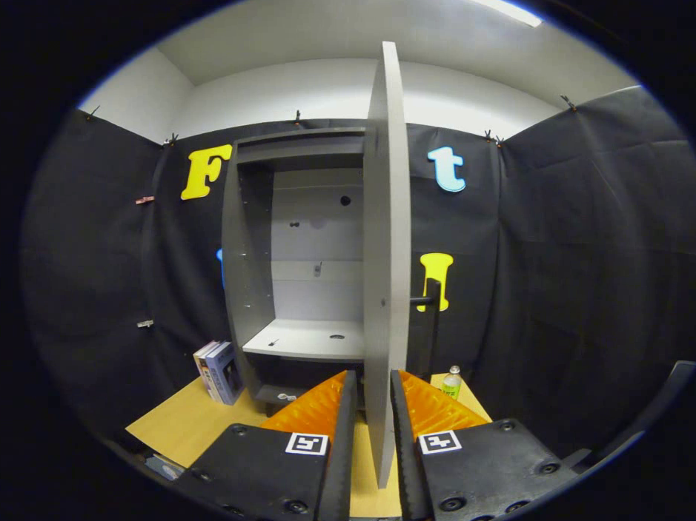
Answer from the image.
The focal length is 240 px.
I need the actual distance from the spot at <316, 280> to the spot at <209, 271>, not the on-screen one. Roughly is fine.
51 cm
Where along the depth axis is the spot at <316, 280>, counting from the camera? Roughly is fine.
82 cm
Looking at this photo, what's the depth of the spot at <442, 178>? Roughly is fine.
97 cm
What depth would a depth sensor at the camera report for the spot at <287, 209>? Roughly is fine.
82 cm
From the camera, how far is the spot at <511, 413>? Roughly is fine.
71 cm
Estimate the real-world distance between the spot at <287, 209> and the spot at <287, 105>. Roughly is fine.
68 cm
Less than 220 cm between the lens and the spot at <199, 325>?
yes
